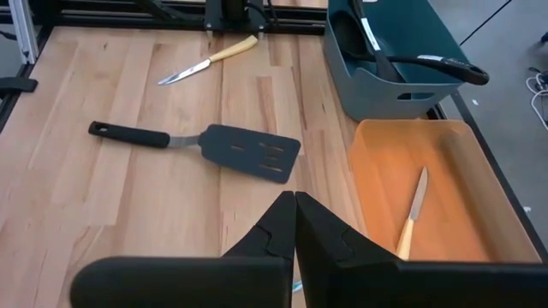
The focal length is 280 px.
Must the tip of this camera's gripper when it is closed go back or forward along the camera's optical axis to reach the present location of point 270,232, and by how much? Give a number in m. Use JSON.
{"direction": "back", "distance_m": 0.039}

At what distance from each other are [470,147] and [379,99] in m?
0.16

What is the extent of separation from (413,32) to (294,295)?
1.721ft

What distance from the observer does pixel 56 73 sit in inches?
19.25

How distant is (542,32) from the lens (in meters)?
2.27

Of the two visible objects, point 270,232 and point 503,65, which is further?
point 503,65

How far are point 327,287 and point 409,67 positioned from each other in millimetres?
583

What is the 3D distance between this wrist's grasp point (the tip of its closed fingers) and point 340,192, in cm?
33.4

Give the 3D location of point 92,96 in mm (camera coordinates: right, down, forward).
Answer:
(-306, -102, 471)

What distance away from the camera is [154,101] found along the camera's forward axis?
479 mm

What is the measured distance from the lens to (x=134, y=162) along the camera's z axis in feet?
1.37

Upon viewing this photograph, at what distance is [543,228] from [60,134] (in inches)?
77.39

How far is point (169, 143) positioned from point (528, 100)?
2377mm

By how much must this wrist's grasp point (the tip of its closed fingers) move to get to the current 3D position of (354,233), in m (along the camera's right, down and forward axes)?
(0.010, 0.001, -0.039)

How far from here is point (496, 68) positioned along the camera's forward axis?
1987 mm

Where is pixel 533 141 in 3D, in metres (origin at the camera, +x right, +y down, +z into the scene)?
(1.578, -0.087, 1.658)

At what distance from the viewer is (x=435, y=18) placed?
49.0 centimetres

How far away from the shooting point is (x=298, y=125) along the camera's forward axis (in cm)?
48.3

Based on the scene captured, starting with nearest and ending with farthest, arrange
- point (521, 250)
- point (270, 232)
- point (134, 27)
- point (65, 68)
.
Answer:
point (270, 232), point (521, 250), point (65, 68), point (134, 27)

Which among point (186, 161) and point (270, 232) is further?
point (186, 161)

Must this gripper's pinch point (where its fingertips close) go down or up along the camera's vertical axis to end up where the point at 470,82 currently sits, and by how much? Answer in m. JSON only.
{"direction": "up", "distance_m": 0.124}

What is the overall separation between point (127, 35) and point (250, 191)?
417mm

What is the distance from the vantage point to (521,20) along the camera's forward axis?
2336 mm

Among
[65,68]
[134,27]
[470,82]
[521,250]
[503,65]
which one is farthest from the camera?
[503,65]

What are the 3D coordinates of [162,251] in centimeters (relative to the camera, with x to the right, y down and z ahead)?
(-14.2, 12.4, 35.9)

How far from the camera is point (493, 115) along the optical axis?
5.718 feet

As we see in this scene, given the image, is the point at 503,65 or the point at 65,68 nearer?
the point at 65,68
